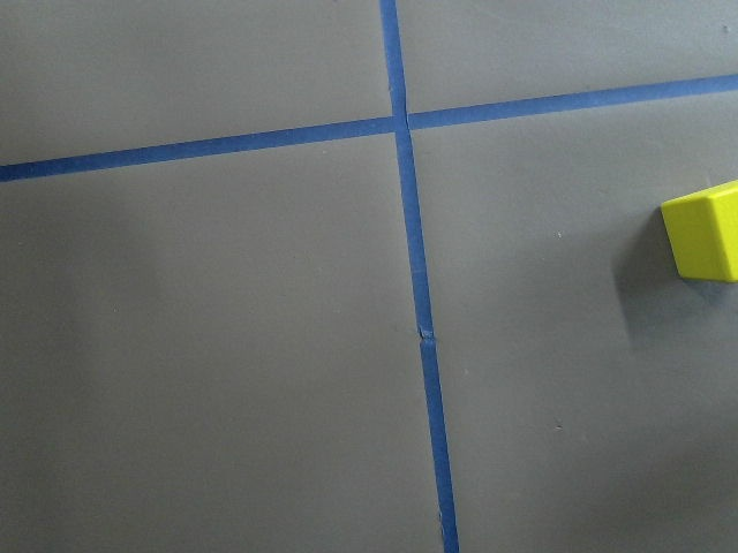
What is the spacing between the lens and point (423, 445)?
34.0cm

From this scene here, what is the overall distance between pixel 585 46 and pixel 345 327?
22.7 cm

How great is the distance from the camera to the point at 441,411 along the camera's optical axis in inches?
13.37

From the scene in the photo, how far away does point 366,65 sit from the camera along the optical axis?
0.328 m

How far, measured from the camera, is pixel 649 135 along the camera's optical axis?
0.330m

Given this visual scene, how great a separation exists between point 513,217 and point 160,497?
11.24 inches

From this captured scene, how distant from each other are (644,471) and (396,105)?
28.0 cm

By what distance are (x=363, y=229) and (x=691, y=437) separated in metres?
0.247

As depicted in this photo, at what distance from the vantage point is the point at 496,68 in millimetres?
328

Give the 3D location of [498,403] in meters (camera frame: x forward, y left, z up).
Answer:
(0.339, -0.082, -0.079)

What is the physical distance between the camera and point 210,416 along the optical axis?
0.340m

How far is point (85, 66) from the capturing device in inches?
12.92

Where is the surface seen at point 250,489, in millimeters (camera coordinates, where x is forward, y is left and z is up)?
(342, 76, -134)

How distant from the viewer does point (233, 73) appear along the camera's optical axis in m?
0.328

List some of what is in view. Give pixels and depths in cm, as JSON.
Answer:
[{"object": "yellow block", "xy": [703, 230], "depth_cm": 29.6}]
